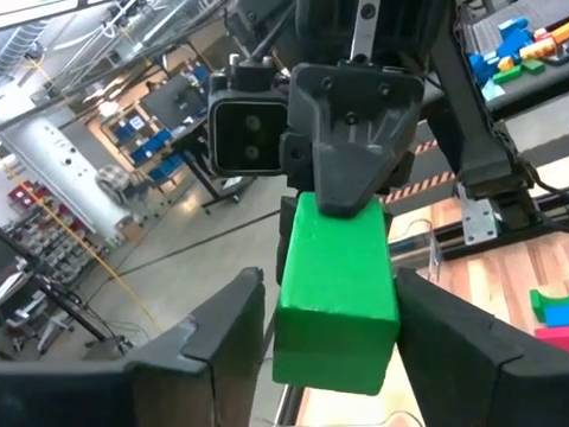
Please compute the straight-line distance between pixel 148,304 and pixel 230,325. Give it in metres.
3.936
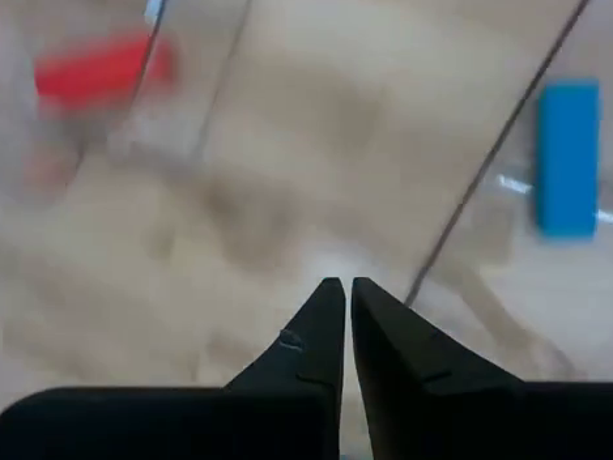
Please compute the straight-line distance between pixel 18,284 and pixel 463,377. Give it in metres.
0.348
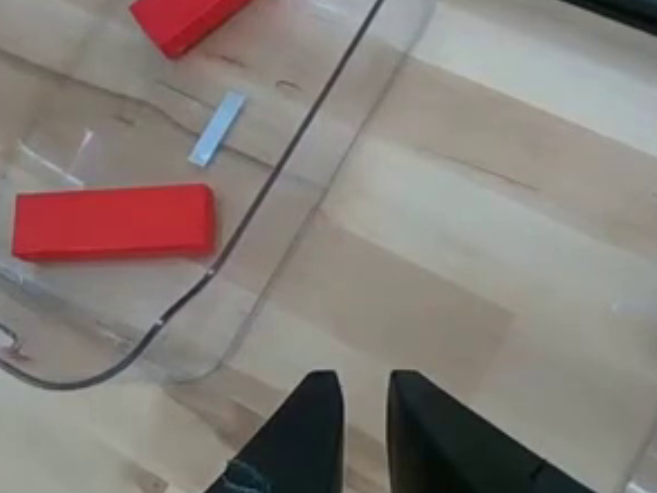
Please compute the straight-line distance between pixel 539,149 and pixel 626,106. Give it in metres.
0.042
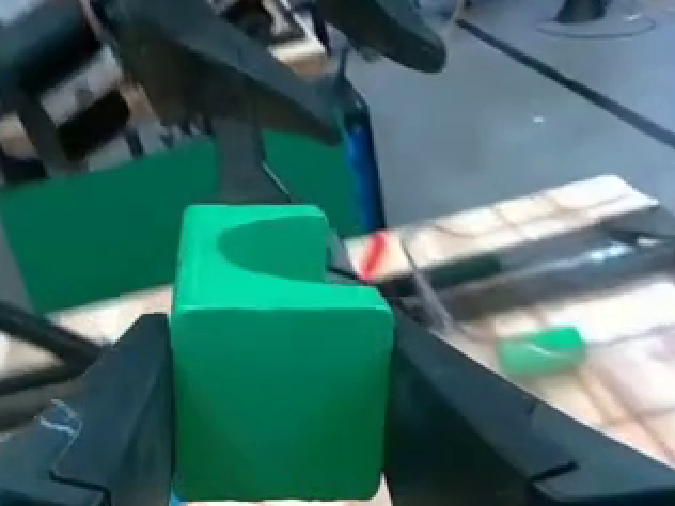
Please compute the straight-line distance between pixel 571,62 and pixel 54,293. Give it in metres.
2.768
